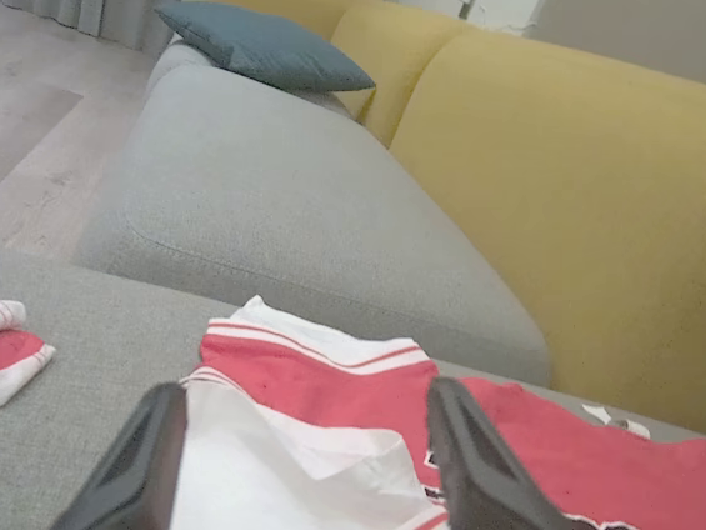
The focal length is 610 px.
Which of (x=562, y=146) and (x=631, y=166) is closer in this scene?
(x=631, y=166)

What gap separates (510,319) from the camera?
0.754 metres

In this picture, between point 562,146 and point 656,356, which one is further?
point 562,146

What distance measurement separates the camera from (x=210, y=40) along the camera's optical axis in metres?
1.634

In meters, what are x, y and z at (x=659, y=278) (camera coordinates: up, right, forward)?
(-0.017, 0.341, 0.713)

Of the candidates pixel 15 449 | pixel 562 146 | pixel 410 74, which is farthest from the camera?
pixel 410 74

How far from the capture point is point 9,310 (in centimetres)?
29.0

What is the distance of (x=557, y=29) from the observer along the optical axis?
68.88 inches

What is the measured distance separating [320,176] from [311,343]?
1.644ft

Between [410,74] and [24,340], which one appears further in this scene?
[410,74]

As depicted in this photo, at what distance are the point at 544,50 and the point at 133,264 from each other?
0.937 meters

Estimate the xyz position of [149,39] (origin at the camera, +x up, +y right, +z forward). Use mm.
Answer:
(1234, -1122, 3450)

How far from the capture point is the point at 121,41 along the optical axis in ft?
11.250

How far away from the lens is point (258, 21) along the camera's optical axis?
180.2cm

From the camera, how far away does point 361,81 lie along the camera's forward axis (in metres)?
1.834

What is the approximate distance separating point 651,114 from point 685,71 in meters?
0.521

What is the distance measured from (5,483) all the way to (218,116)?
2.795 ft

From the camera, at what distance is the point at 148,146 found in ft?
2.687

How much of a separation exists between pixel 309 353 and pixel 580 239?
0.581 meters

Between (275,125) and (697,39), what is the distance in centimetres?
82.3

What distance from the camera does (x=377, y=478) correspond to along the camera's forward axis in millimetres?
264

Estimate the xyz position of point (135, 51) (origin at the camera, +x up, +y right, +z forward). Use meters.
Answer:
(1.143, -1.173, 3.367)

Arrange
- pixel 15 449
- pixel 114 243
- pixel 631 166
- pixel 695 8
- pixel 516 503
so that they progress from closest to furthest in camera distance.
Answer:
1. pixel 516 503
2. pixel 15 449
3. pixel 114 243
4. pixel 631 166
5. pixel 695 8
